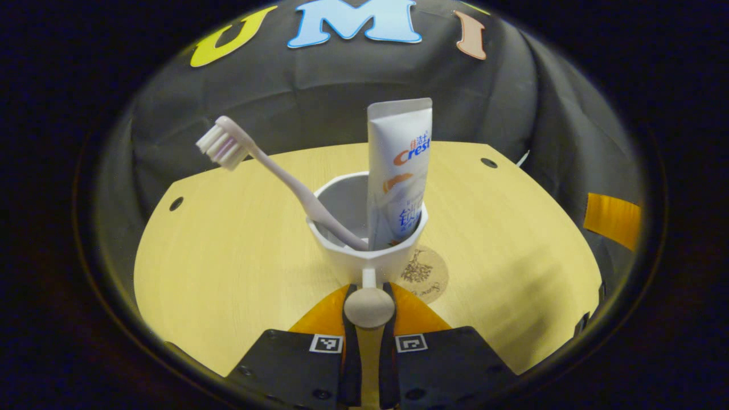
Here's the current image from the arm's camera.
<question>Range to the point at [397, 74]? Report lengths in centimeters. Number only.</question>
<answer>37.1</answer>
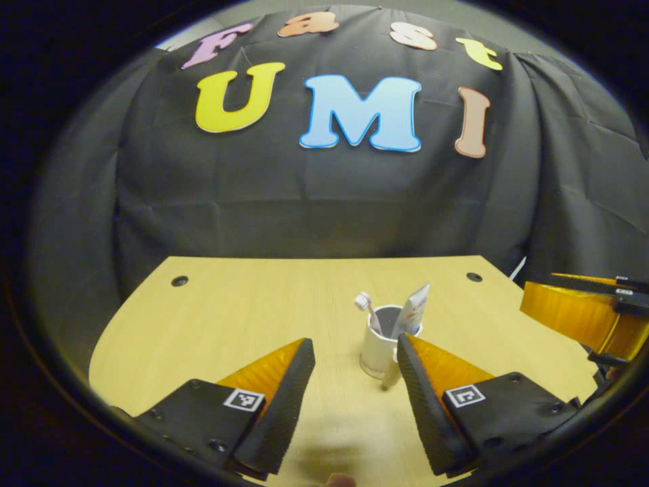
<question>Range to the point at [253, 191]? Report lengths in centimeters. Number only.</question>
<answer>64.8</answer>
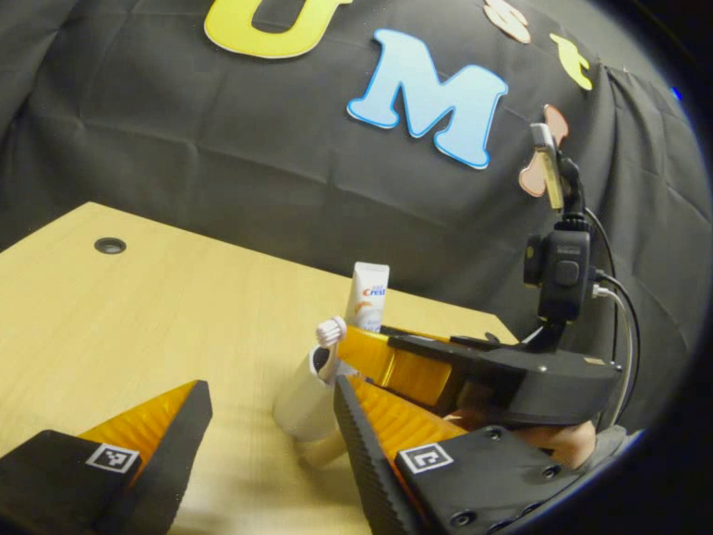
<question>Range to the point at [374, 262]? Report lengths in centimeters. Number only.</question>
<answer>77.5</answer>
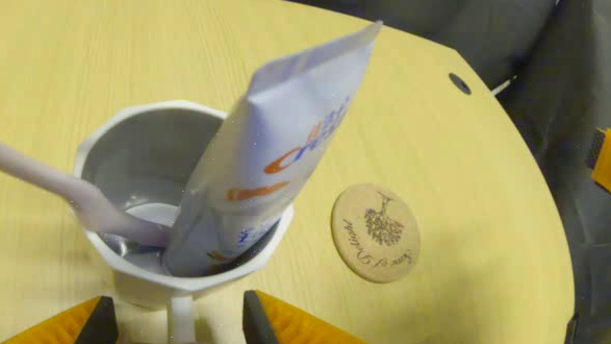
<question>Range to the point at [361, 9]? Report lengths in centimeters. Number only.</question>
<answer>59.2</answer>
